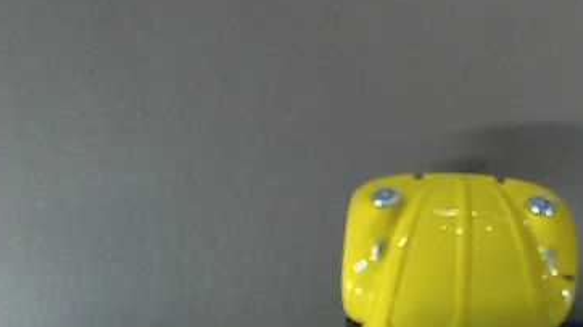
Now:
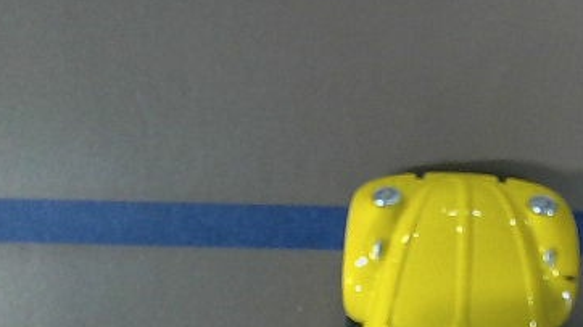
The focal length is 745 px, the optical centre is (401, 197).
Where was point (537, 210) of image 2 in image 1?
moved
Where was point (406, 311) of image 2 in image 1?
moved
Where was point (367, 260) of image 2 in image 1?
moved
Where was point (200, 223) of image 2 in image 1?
out of view
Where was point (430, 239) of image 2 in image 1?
moved
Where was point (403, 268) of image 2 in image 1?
moved
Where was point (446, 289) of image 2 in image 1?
moved
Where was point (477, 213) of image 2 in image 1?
moved
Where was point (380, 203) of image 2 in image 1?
moved
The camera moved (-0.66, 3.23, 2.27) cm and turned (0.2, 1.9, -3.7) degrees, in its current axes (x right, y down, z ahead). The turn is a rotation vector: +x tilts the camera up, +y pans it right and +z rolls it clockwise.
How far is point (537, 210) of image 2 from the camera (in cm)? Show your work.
Same point in image 1: it moved, so can't triangulate
Depth by eye ~ 14.8 cm
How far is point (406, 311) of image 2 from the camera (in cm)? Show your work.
Same point in image 1: it moved, so can't triangulate
Depth by eye ~ 14.1 cm
